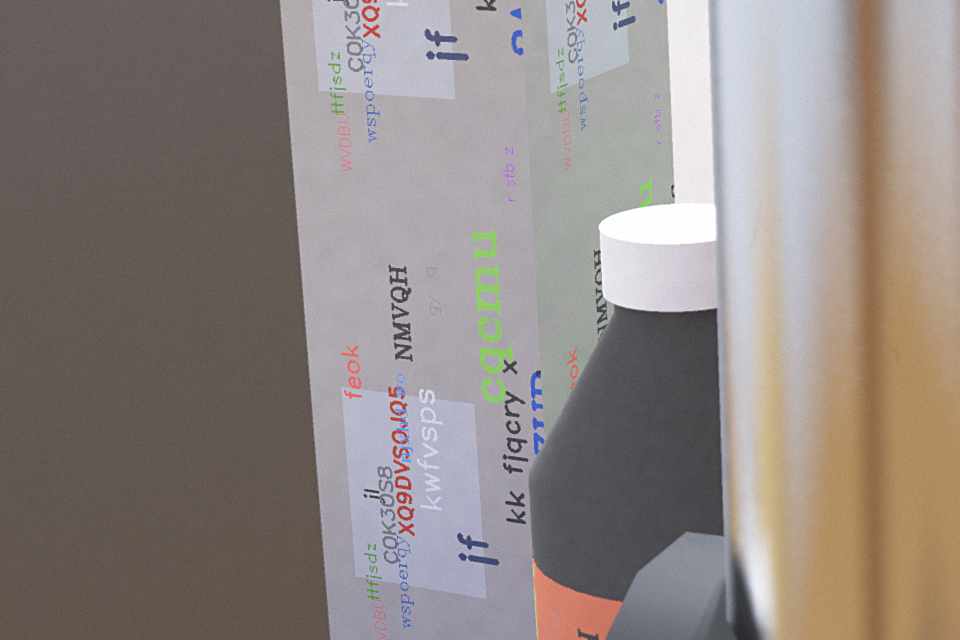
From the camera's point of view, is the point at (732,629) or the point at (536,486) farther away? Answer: point at (536,486)
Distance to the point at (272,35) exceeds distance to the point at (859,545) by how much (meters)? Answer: 1.901
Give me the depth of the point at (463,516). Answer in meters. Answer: 0.649
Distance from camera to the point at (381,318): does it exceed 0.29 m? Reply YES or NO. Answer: YES
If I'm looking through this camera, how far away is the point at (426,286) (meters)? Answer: 0.636
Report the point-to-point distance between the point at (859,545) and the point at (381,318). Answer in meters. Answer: 0.339
